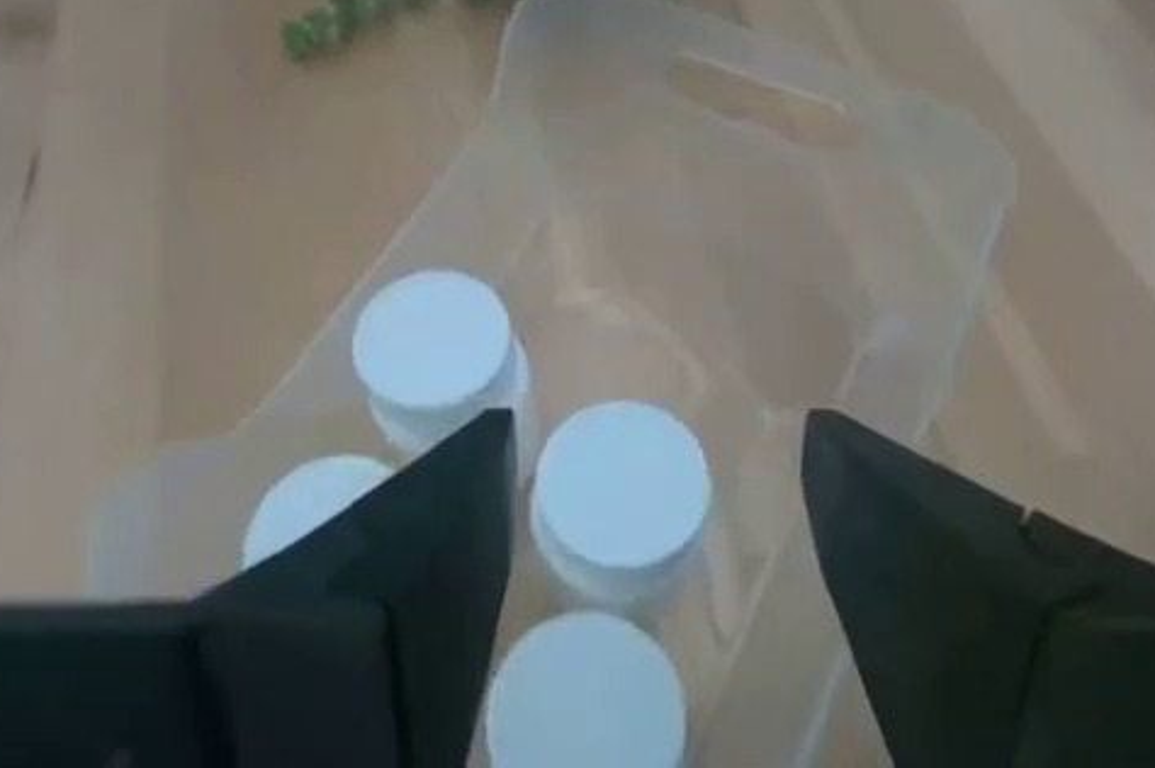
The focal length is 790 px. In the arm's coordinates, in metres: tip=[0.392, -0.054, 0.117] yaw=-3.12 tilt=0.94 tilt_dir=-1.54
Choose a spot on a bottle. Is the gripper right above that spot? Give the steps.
Bottle: at (443, 368)
Going straight down, the gripper lands at: (643, 580)
Gap right in the picture ≈ -0.043 m
Gap up in the picture ≈ 0.045 m
Picture right, in the arm's axes = (cos(yaw), sin(yaw)) = (cos(-3.12), sin(-3.12)) = (-1.000, -0.022)
Picture up, in the arm's axes = (-sin(yaw), cos(yaw)) = (0.022, -1.000)
Move = gap right × picture right + gap up × picture up = -0.043 × (-1.000, -0.022) + 0.045 × (0.022, -1.000) = (0.044, -0.044) m
New position = tip + move = (0.392, -0.054) + (0.044, -0.044) = (0.436, -0.098) m
Length of the move = √(0.044² + (-0.044)²) = 0.062 m
Lined up (within 0.02 m)? 0.062 ≥ 0.02, so no
